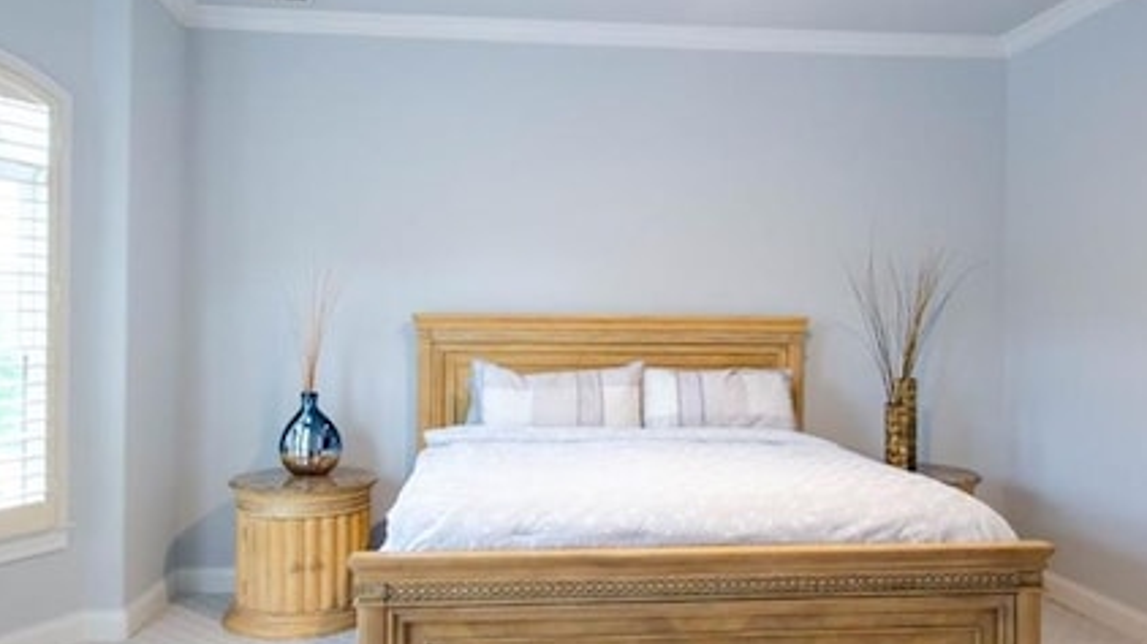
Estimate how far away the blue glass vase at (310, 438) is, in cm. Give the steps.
Edges: (309, 390), (309, 476)
Actual size ≈ 37.8 cm
Size in the image = 476 - 390 = 86 px
Focal length ≈ 900 px
Depth = focal length * actual size / size in the image = 900 * 37.8 / 86 = 395.6 cm
